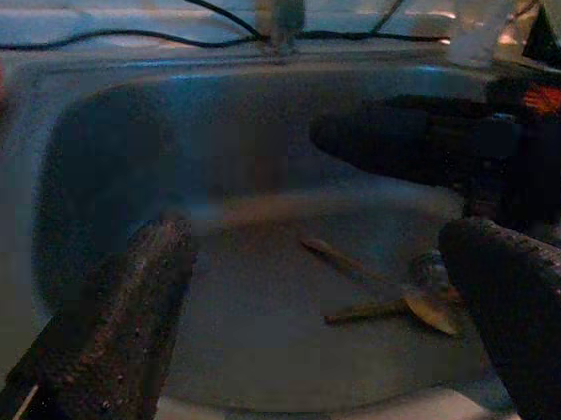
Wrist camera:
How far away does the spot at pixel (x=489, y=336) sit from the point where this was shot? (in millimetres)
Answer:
I'd estimate 84 mm.
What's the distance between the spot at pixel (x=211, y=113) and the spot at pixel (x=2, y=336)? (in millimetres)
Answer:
Approximately 297 mm.
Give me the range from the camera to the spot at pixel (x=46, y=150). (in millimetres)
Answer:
Its depth is about 253 mm.
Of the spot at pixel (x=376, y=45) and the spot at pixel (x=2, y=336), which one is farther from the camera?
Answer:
The farther one is the spot at pixel (x=376, y=45).
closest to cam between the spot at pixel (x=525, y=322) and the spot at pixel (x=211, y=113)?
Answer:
It's the spot at pixel (x=525, y=322).
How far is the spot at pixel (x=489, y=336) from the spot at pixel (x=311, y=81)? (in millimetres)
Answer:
Somewhere around 383 mm.
